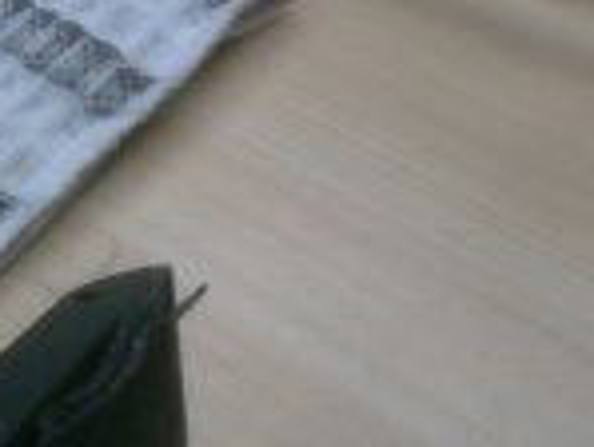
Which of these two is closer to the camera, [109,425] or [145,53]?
[109,425]

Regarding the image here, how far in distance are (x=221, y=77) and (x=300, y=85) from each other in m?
0.018

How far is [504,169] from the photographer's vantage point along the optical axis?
0.514ft

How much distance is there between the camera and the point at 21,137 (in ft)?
0.609

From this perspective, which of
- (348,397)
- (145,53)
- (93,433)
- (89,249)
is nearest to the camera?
(93,433)

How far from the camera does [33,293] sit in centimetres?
16.3

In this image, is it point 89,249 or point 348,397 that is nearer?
point 348,397

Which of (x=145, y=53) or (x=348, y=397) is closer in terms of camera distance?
(x=348, y=397)

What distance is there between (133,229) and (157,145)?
20 mm

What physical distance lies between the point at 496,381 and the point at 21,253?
9.1 cm

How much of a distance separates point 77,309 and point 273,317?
0.218ft

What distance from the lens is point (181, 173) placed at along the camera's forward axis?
172 millimetres

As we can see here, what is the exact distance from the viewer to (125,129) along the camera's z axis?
17.7 cm

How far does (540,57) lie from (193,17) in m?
0.074

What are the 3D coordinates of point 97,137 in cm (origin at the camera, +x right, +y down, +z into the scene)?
(-3.9, -1.7, 17.9)

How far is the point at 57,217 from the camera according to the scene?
172 mm

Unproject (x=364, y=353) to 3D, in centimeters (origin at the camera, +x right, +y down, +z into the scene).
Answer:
(1.1, 2.1, 14.1)

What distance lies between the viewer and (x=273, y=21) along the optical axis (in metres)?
0.192

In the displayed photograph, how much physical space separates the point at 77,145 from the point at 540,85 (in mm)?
92

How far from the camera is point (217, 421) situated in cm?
14.0

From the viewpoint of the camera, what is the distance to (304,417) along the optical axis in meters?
0.137

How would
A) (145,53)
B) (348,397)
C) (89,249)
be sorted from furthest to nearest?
(145,53), (89,249), (348,397)

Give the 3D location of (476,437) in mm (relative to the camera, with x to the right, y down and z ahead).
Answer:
(27, 33, 129)
